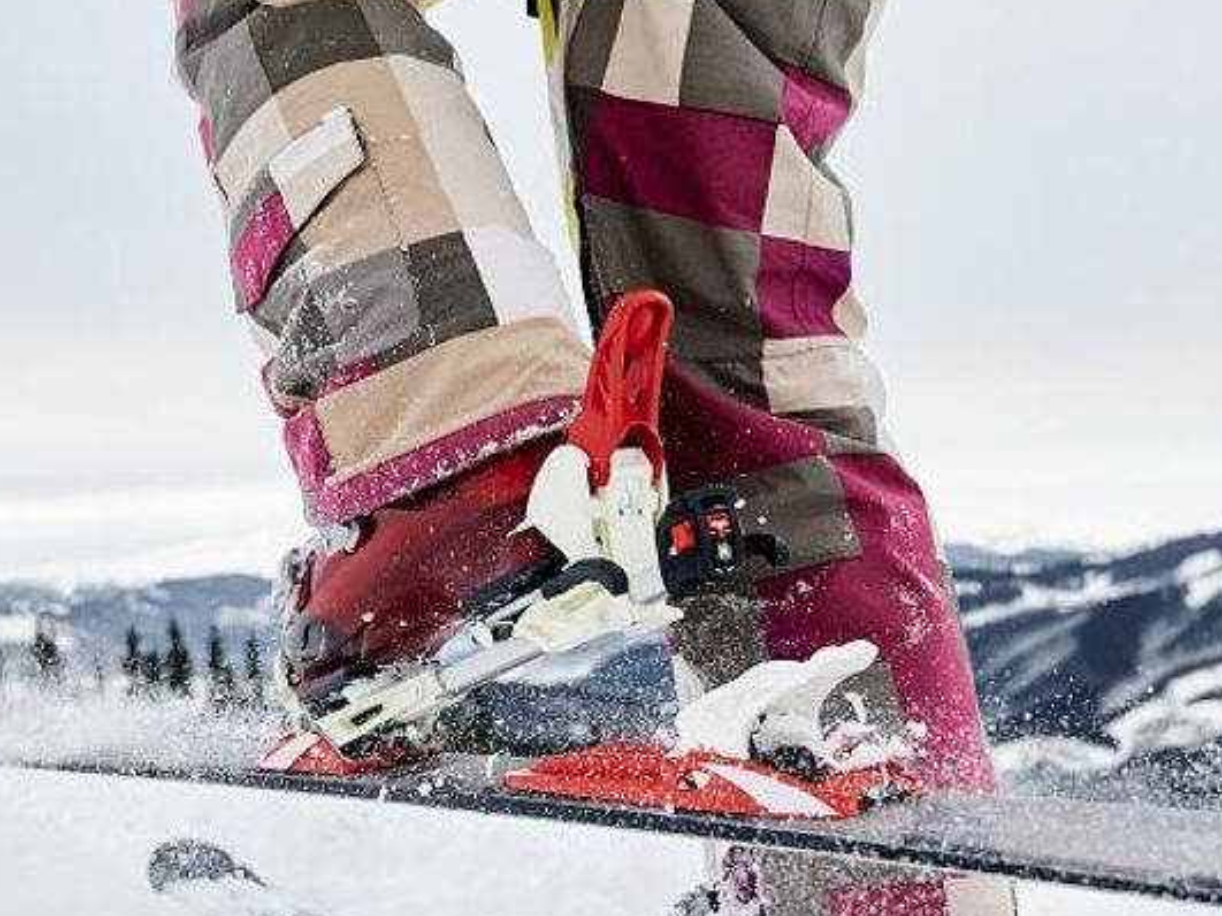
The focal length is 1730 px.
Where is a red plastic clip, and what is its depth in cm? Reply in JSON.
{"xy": [627, 385], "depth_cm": 111.2}
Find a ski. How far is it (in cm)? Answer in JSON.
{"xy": [868, 834], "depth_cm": 103.9}
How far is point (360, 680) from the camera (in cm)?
126.9
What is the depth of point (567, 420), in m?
1.139
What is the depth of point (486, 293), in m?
1.134
